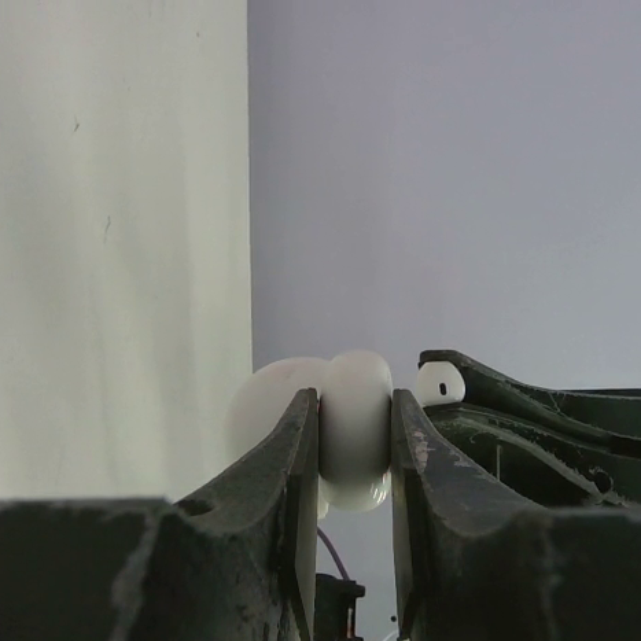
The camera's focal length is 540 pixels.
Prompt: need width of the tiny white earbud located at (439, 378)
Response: Roughly 0.6 in.

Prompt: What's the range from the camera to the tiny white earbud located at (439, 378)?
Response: Roughly 6.7 in.

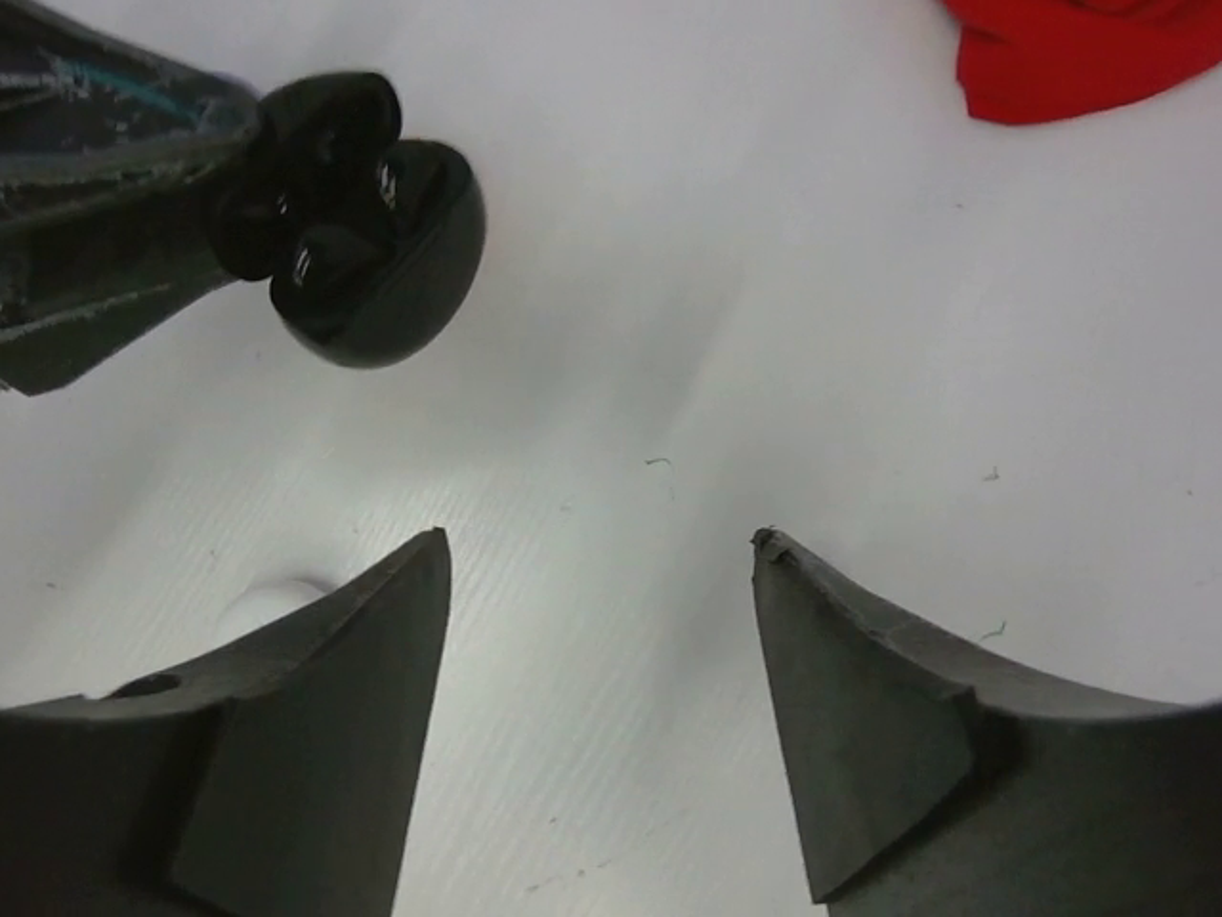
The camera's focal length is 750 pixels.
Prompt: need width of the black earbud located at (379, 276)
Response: Roughly 1.2 in.

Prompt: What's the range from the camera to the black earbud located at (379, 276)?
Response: Roughly 5.3 in.

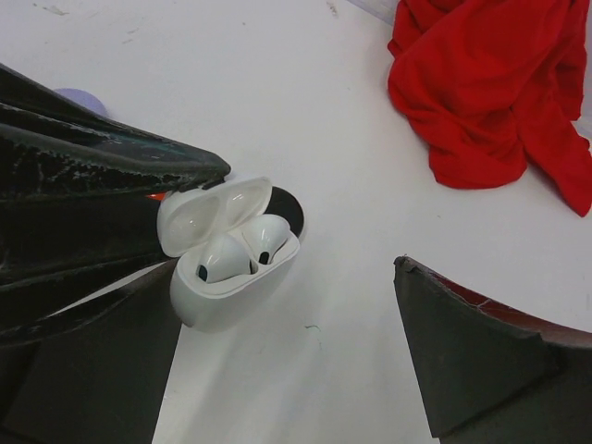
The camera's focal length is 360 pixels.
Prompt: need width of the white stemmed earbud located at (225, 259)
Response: Roughly 0.6 in.

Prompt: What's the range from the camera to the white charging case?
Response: Roughly 4.2 in.

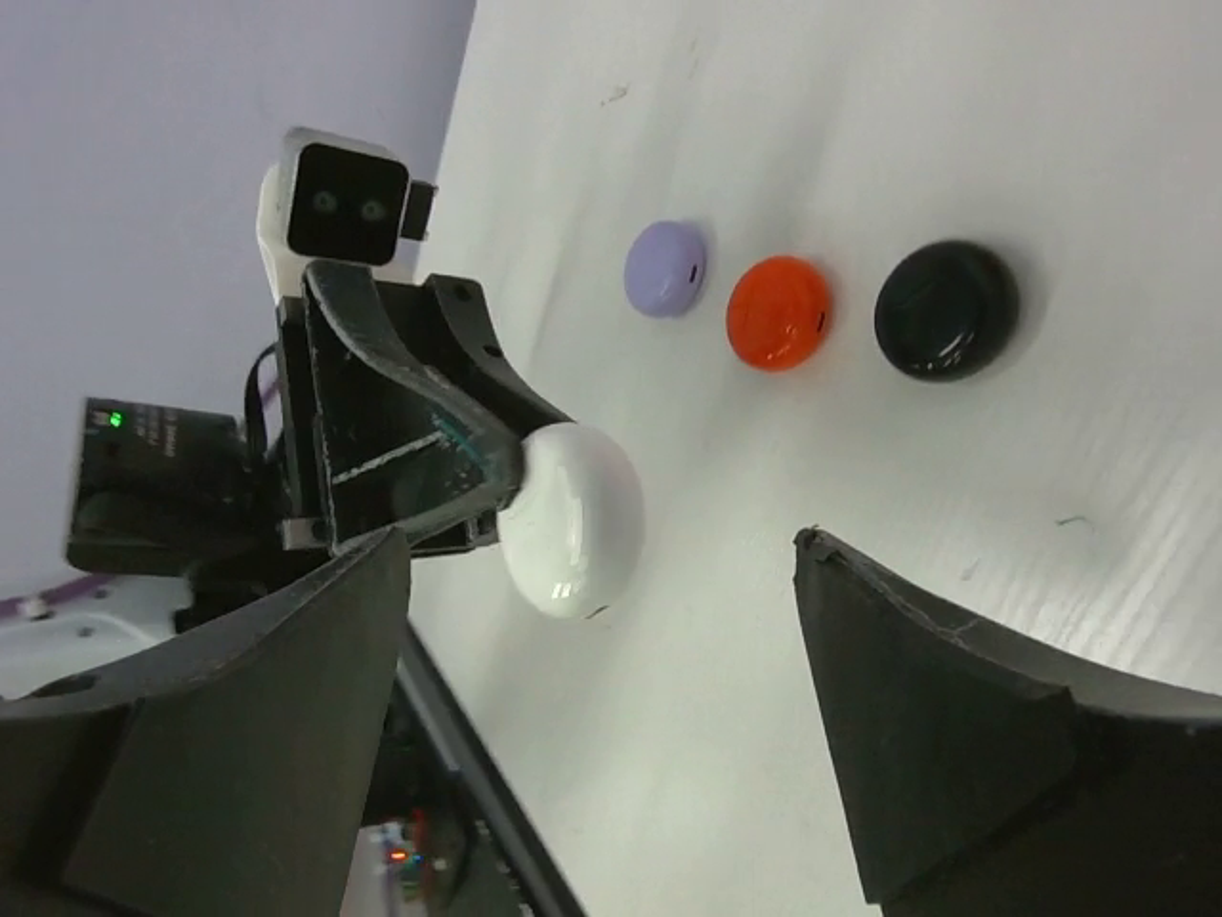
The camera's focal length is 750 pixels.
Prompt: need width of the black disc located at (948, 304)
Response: Roughly 1.8 in.

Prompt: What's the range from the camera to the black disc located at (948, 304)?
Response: Roughly 9.6 in.

